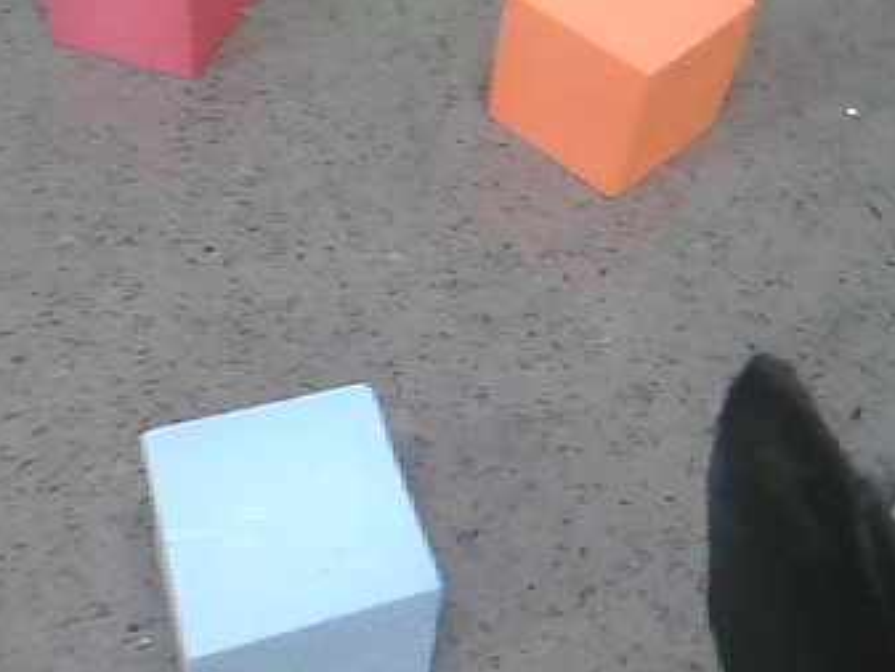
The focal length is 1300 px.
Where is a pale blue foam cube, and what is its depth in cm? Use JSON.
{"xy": [306, 585], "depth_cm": 29.6}
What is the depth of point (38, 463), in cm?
38.2
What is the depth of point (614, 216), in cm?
45.6
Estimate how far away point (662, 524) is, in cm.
37.5
